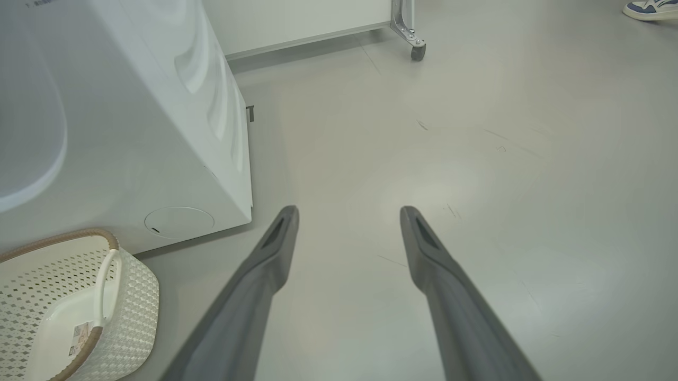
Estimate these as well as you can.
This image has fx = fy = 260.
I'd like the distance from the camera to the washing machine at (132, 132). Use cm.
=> around 32.2 cm
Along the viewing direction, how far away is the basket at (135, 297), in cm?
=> around 41.1 cm
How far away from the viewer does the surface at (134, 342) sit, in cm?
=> around 39.1 cm
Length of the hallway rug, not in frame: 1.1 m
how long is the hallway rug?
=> 1.1 m
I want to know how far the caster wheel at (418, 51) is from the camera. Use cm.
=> around 89.8 cm
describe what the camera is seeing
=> Two gripper fingers reach out over a smooth grey floor, with a white appliance and a perforated basket on the left and a wheeled stand at the top.
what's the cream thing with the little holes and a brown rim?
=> It's a plastic laundry basket.
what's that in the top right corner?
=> a shoe
